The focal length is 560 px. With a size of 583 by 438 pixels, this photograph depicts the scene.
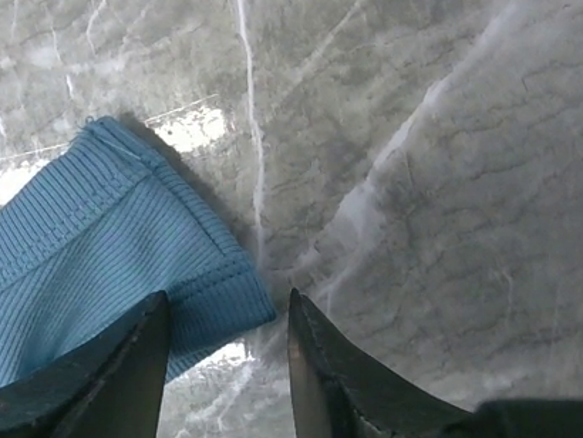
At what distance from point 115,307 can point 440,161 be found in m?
0.10

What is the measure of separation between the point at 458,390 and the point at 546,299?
3.5 cm

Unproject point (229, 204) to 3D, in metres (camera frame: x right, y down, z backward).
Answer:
(-0.017, -0.004, -0.155)

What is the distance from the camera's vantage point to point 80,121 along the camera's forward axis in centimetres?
15.4

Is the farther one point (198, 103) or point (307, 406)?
point (198, 103)

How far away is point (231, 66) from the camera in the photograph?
14.7cm

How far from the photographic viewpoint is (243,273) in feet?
0.50

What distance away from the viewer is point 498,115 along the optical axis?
5.68 inches

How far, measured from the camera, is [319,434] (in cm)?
8.5

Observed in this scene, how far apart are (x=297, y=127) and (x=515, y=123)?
0.178 ft

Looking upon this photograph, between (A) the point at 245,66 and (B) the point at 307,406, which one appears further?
(A) the point at 245,66

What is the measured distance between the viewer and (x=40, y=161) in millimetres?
157

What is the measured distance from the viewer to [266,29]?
0.14 m

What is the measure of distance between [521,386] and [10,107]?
16.4 cm

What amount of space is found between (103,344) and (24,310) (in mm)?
65

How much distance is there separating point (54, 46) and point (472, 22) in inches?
4.30

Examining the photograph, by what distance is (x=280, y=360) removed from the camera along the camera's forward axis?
16.3 cm

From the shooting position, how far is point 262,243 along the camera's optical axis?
156 mm

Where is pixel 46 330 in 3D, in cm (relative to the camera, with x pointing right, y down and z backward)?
(-7.2, 3.3, -15.7)

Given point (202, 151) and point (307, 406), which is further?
point (202, 151)

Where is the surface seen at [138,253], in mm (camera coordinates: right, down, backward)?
(-43, 10, -153)
